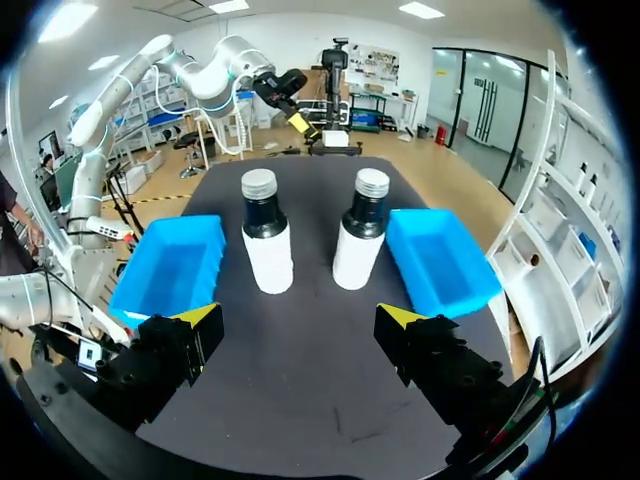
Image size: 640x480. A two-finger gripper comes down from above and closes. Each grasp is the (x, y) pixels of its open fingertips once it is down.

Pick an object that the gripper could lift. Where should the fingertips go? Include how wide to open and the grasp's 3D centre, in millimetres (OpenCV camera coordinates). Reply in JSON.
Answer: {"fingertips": [[344, 194], [392, 206]], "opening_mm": 61, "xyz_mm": [74, -42, 251]}

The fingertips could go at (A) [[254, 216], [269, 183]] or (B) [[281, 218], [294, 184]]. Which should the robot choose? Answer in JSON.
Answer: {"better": "A", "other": "slips"}

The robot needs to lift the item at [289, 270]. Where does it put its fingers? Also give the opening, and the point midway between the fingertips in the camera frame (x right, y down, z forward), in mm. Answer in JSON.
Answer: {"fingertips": [[235, 205], [286, 198]], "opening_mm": 60, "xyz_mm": [-54, -37, 238]}

